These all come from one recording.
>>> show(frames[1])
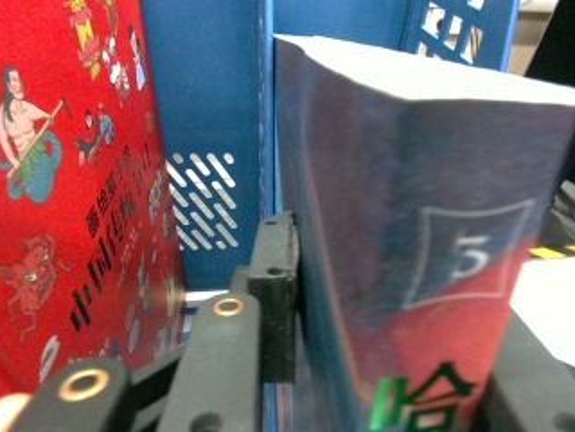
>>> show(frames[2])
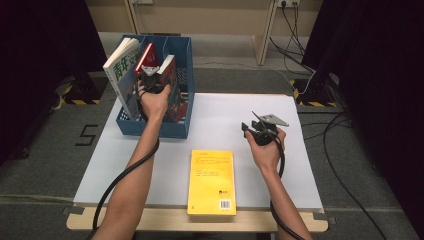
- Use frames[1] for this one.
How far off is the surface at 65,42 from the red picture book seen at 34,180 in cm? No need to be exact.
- about 5 cm
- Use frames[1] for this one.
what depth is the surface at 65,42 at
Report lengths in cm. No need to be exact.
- about 12 cm
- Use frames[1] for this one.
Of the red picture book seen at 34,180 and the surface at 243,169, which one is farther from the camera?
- the surface at 243,169
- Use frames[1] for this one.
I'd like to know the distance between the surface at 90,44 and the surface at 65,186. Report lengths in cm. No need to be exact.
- about 5 cm
